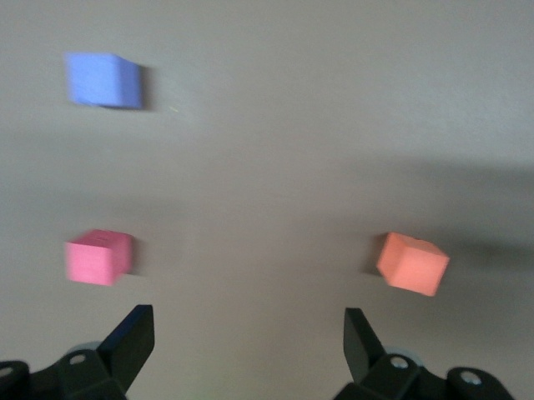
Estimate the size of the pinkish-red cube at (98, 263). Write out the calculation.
Actual size ≈ 8.3 cm
Opposite edges: (98, 230), (98, 284)
Size in pixels = 284 - 230 = 54 px
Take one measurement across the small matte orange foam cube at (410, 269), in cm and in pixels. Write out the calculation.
Actual size ≈ 7.2 cm
Opposite edges: (405, 288), (419, 240)
Size in pixels = √((419 - 405)² + (288 - 240)²) = 50 px
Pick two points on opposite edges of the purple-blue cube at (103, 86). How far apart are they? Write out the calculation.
Actual size ≈ 6.2 cm
Opposite edges: (103, 53), (103, 106)
Size in pixels = 106 - 53 = 53 px
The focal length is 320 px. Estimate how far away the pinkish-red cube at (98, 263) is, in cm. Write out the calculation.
Distance from the camera = focal length × actual size / size in pixels = 320 × 8.3 / 54 = 49.2 cm
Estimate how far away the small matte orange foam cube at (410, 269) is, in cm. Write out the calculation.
Distance from the camera = focal length × actual size / size in pixels = 320 × 7.2 / 50 = 46.1 cm
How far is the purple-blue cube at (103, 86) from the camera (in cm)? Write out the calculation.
Distance from the camera = focal length × actual size / size in pixels = 320 × 6.2 / 53 = 37.4 cm
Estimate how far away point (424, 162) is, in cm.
45.1
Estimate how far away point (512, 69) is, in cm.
41.6
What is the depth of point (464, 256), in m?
0.481
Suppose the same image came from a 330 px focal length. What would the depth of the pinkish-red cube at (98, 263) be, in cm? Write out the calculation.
Distance from the camera = focal length × actual size / size in pixels = 330 × 8.3 / 54 = 50.7 cm
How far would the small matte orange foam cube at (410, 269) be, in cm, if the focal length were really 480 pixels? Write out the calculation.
Distance from the camera = focal length × actual size / size in pixels = 480 × 7.2 / 50 = 69.1 cm
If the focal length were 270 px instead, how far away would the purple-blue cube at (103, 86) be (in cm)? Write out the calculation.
Distance from the camera = focal length × actual size / size in pixels = 270 × 6.2 / 53 = 31.6 cm
